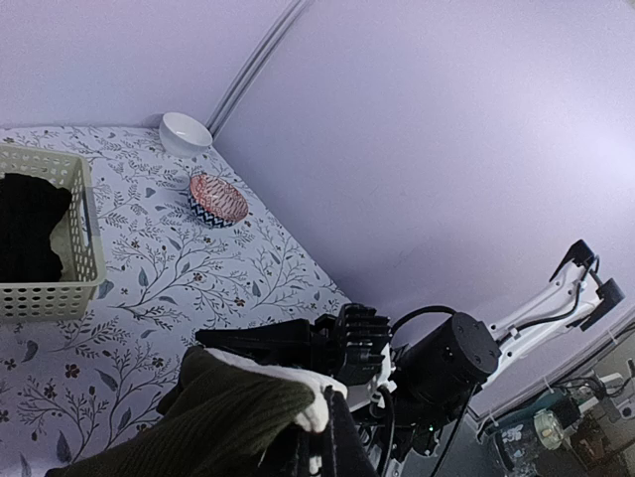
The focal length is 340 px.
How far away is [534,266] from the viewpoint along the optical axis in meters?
0.582

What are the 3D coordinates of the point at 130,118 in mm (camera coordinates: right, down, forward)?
(-391, -244, 618)

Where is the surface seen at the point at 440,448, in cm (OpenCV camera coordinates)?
(24.2, 41.3, 53.4)

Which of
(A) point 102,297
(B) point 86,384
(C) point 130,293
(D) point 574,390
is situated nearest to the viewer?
(B) point 86,384

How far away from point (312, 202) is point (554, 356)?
0.668 m

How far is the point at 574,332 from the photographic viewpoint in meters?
0.566

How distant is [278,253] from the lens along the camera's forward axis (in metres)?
0.671

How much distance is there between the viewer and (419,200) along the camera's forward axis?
2.195ft

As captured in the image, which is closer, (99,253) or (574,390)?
(99,253)

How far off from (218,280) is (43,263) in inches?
10.79

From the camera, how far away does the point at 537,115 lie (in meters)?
0.530

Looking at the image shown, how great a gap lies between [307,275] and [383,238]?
0.182 meters

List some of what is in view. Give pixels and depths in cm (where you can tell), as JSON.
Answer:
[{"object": "waistband", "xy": [288, 383], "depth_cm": 7.1}, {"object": "ribbed dark cloth", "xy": [198, 417]}]

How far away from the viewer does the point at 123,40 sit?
46.0 cm

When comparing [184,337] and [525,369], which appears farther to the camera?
[525,369]

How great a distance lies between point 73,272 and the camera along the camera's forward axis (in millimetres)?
339

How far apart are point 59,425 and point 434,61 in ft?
2.666

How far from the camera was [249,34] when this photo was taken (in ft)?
2.216
